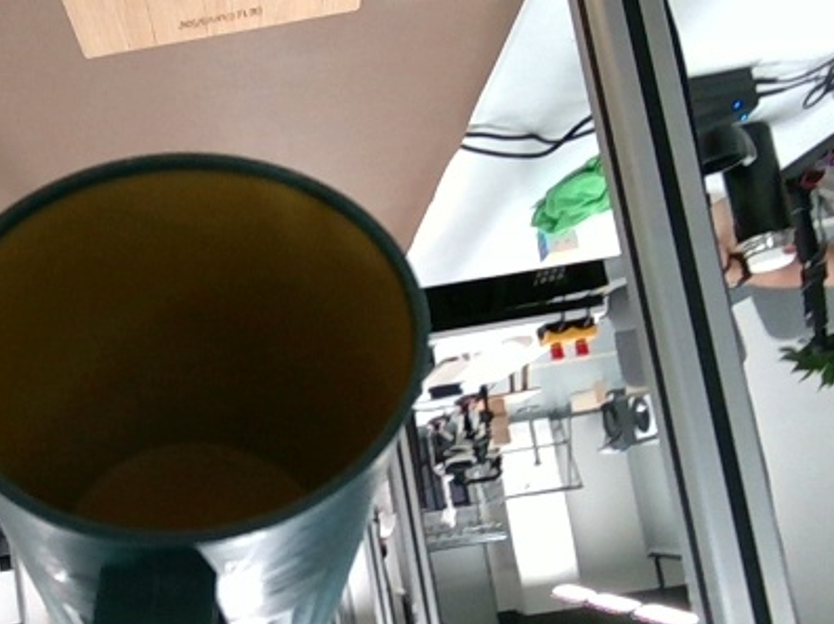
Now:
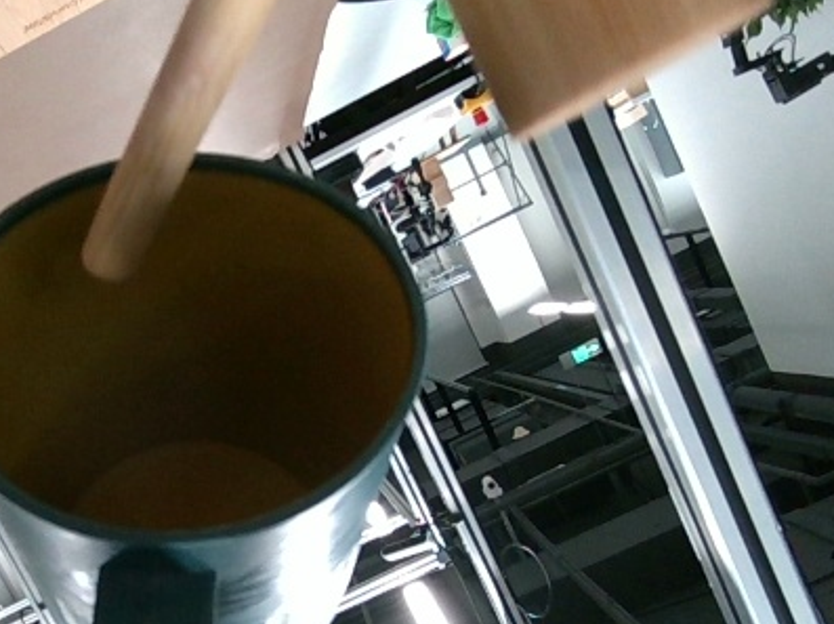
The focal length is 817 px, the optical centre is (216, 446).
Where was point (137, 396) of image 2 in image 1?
moved
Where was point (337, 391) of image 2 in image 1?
moved
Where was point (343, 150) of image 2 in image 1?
hidden
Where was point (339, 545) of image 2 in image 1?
moved
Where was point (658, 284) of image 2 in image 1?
[723, 363]
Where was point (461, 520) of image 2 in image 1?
out of view
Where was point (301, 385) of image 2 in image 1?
moved
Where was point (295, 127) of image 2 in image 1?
hidden
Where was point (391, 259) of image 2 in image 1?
moved
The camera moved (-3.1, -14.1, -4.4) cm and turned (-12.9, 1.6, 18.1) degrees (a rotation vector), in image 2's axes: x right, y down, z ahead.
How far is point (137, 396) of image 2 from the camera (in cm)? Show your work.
In image 1: it moved, so can't triangulate
Depth by eye ≈ 19.6 cm
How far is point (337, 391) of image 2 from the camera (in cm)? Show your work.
In image 1: it moved, so can't triangulate
Depth by eye ≈ 16.9 cm
